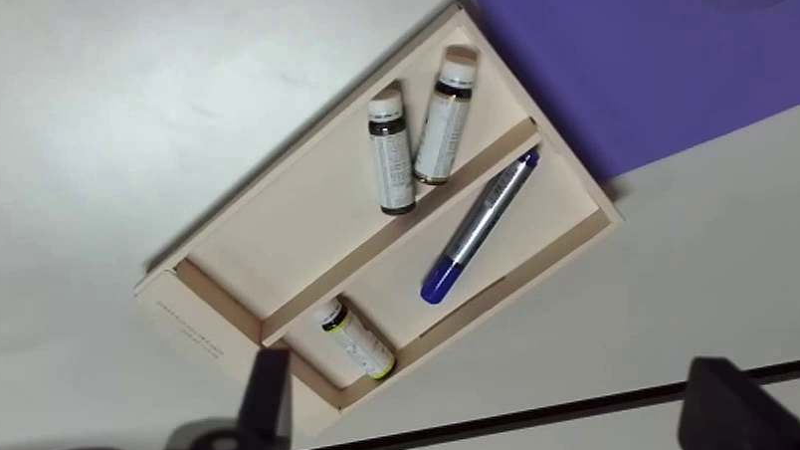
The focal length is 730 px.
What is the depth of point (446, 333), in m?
0.54
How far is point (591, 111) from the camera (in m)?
0.47
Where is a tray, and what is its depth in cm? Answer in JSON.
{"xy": [277, 245], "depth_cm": 51.2}
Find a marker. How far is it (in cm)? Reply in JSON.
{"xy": [480, 226], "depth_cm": 48.8}
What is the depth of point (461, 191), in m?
0.47
